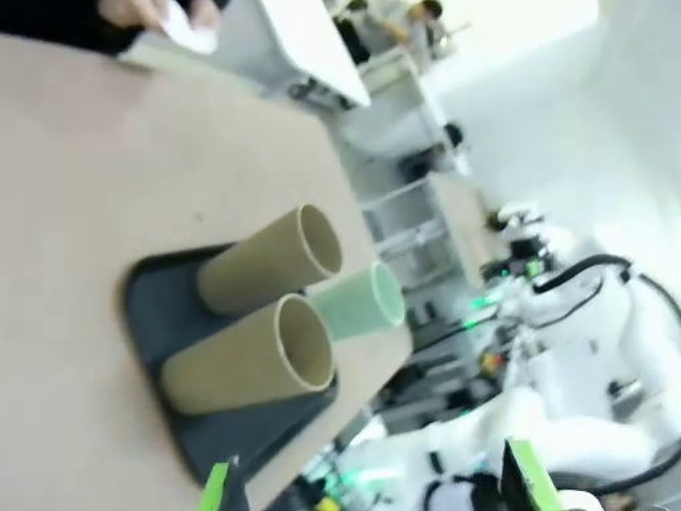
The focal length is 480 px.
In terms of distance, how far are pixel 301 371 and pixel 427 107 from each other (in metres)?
3.291

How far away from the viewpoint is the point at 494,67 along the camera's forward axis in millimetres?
3496

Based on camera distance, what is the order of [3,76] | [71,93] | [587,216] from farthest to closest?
[587,216], [71,93], [3,76]

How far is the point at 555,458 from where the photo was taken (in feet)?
2.508

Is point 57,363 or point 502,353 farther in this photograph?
point 502,353

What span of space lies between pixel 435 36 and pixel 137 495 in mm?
3924

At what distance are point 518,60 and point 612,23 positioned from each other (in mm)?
907

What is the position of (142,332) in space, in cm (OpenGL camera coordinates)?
(-19.5, -7.4, -44.8)

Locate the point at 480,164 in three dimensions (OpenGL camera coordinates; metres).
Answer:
(1.474, 0.969, -4.926)

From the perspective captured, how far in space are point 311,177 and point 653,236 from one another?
4.609 meters

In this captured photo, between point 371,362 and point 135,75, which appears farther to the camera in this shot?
point 371,362

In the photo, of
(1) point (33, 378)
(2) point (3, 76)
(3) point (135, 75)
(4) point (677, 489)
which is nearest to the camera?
(1) point (33, 378)

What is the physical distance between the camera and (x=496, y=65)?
3481 mm

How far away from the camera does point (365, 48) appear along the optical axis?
3415 millimetres

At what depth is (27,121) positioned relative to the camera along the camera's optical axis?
1.318ft

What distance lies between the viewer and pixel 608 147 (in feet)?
14.309

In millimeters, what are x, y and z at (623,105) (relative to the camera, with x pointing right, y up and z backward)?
(2709, 1475, -3982)

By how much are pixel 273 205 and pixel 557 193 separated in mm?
4557

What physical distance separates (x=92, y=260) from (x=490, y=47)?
3715 millimetres

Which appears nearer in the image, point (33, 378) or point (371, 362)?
point (33, 378)

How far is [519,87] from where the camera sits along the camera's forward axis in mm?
4020

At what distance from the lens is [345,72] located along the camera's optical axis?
1478 mm

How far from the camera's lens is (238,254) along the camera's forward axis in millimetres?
527
